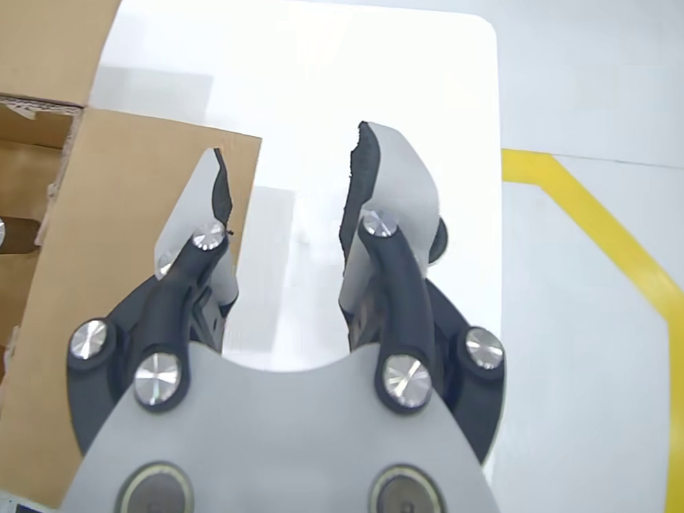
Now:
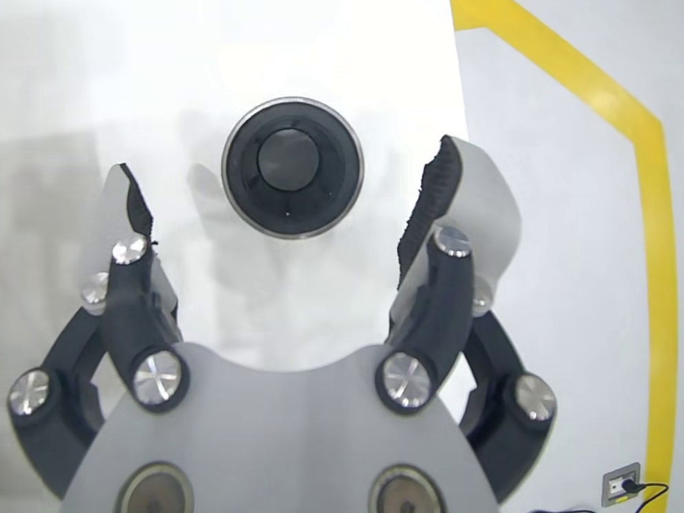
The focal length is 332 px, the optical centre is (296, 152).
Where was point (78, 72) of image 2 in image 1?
[302, 162]
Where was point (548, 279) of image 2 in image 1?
[568, 441]
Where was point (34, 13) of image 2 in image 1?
[288, 127]
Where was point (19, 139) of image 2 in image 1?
[261, 186]
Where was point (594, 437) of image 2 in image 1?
out of view
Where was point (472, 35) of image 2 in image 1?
[524, 189]
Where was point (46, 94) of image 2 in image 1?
[282, 167]
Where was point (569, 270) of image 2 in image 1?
[591, 437]
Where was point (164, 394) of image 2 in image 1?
on the gripper
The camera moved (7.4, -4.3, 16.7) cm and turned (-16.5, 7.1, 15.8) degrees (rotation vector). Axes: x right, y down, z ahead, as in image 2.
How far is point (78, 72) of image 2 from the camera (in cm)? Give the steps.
Same point in image 1: (302, 162)
Lens distortion: small
Without the rotation = (302, 162) rotated by (16.5, -7.1, -15.8) degrees = (250, 69)
Shift in x = 250 − 78 = 172 px
Pixels from centre = 250 − 296 = -46 px
Depth = (focal length × move right − pixels from centre × move ahead) ÷ shift = (332 × 7.4 − (-46) × 16.7) ÷ 172 = (2456.8 − (-768.2)) ÷ 172 = 3225 ÷ 172 = 18.8 cm
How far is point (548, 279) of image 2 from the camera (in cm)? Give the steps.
Same point in image 1: (568, 441)
Lens distortion: too large to triangulate
Estimated depth ≈ 79.2 cm
